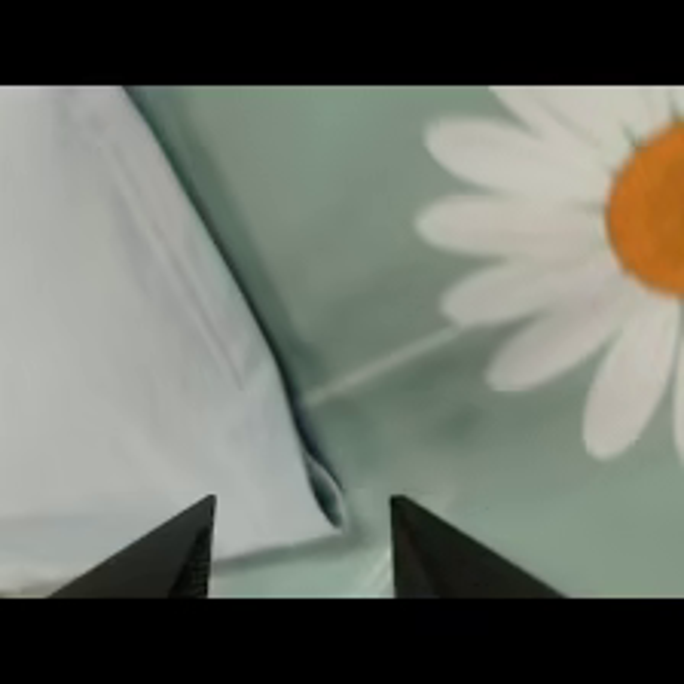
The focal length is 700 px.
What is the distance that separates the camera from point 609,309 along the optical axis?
0.531ft

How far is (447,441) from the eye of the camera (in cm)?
19.9

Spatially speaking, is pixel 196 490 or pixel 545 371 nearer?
pixel 545 371

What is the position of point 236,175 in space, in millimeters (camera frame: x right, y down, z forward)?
(-17, -59, 201)

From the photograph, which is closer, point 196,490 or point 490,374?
point 490,374

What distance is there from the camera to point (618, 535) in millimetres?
183

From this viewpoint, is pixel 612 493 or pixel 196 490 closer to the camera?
pixel 612 493

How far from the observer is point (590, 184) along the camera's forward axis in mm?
153

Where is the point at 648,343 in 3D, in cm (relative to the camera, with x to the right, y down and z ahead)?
(8.0, -0.8, 16.1)

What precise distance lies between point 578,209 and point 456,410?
0.062 meters

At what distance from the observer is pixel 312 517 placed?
0.239 meters

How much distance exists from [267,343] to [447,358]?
5.9 cm

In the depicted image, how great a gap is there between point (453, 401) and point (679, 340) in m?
0.057

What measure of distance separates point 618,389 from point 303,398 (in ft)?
0.299

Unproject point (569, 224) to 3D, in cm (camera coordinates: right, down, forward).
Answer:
(6.2, -3.5, 15.9)

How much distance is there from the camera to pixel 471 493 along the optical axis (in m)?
0.201

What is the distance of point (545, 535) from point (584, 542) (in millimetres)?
10

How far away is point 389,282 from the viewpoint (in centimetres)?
18.8

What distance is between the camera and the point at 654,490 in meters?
0.173

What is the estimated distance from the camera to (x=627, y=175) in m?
0.149
